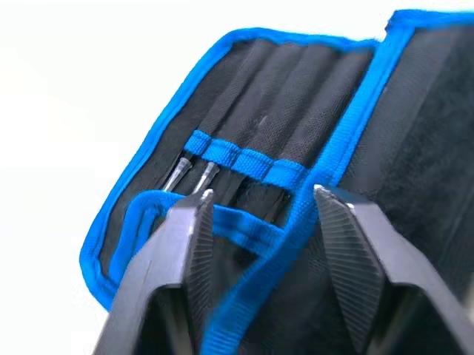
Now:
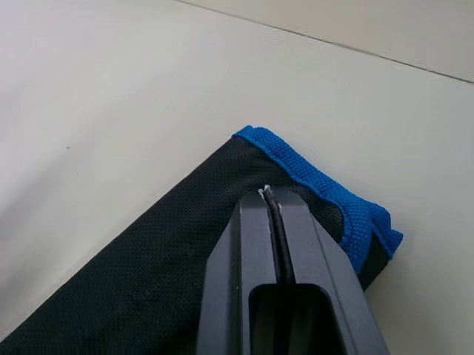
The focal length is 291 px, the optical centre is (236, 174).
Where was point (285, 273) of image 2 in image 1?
on the gripper
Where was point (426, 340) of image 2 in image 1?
out of view
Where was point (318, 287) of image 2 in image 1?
on the gripper
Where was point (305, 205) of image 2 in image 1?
on the gripper
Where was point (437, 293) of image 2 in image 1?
out of view
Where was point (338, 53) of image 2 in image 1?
out of view
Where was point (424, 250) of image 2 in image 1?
out of view
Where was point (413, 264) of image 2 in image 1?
out of view
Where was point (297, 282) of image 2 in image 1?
on the gripper
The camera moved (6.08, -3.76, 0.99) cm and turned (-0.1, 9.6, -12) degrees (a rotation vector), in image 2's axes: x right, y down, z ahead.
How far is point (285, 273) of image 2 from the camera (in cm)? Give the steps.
Match in image 1: it moves with the camera, so can't triangulate
Estimated depth ≈ 6.0 cm
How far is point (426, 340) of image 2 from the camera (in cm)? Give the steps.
Match in image 1: out of view, so can't triangulate
Estimated depth ≈ 7.9 cm
